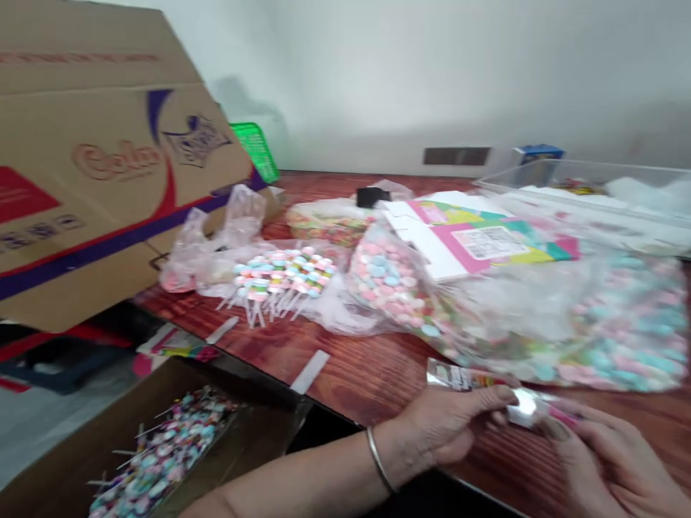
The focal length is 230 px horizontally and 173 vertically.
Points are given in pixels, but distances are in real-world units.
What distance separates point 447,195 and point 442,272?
1.011 feet

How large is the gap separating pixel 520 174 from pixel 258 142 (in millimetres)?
1067

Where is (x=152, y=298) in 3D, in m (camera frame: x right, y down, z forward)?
(-0.484, 0.131, 0.558)

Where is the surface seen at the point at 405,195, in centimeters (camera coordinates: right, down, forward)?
(19.1, -27.3, 72.9)

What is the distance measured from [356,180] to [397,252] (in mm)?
932

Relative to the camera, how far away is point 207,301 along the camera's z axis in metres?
0.534

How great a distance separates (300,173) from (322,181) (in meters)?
0.177

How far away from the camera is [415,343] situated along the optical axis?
39.7 cm

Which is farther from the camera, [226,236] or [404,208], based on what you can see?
[226,236]

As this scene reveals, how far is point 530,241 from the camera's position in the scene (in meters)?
0.432

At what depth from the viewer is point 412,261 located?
398mm

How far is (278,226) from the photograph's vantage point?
0.788 meters

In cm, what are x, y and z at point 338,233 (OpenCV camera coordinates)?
(-1.9, -9.1, 61.4)

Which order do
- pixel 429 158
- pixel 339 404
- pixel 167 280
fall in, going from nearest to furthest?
pixel 339 404 < pixel 167 280 < pixel 429 158

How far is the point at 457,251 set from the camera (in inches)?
15.91

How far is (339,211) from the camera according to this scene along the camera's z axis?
0.612 meters

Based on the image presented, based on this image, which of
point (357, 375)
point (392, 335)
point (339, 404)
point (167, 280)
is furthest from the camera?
point (167, 280)

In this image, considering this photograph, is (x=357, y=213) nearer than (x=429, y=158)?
Yes

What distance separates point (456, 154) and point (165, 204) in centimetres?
107.4

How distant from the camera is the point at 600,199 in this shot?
20.47 inches

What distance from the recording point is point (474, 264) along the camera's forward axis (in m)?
0.382

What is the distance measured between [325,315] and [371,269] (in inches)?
5.61

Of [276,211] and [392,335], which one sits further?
[276,211]
